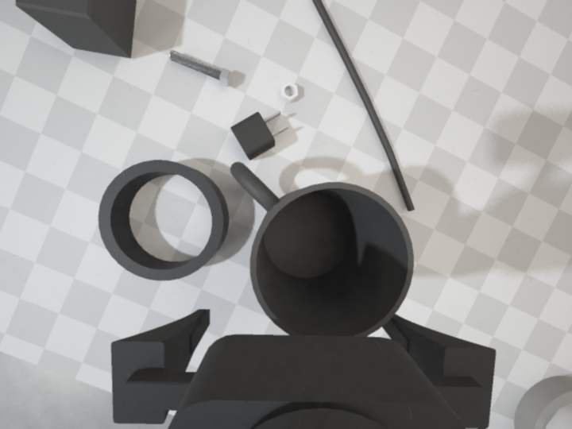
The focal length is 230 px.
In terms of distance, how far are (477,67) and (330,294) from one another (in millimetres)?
237

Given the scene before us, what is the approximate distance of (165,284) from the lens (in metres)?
0.21

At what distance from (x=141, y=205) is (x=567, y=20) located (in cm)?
41.3

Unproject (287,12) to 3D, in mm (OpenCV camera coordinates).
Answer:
(1, -170, 197)

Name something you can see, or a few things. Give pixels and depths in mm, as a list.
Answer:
- block (87, 23): 154 mm
- mug (328, 257): 209 mm
- plug (256, 134): 180 mm
- bolt (202, 67): 187 mm
- nut (291, 87): 198 mm

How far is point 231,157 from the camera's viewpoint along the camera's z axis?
0.665 ft

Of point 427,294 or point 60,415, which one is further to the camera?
point 60,415

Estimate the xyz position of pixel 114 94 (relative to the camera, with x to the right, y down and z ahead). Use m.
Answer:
(-0.143, -0.100, 0.194)

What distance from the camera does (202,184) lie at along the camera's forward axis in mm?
179

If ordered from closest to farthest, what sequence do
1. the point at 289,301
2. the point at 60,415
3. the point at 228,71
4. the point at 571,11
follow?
the point at 289,301, the point at 228,71, the point at 571,11, the point at 60,415

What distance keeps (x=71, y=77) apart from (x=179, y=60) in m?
0.09

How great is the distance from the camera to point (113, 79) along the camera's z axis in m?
0.19

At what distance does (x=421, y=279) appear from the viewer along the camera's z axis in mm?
220

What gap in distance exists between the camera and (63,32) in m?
0.17

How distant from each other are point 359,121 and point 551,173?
190mm

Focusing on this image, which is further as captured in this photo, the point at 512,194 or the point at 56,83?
the point at 512,194

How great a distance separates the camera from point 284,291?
0.16m

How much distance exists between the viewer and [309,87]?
0.20 metres
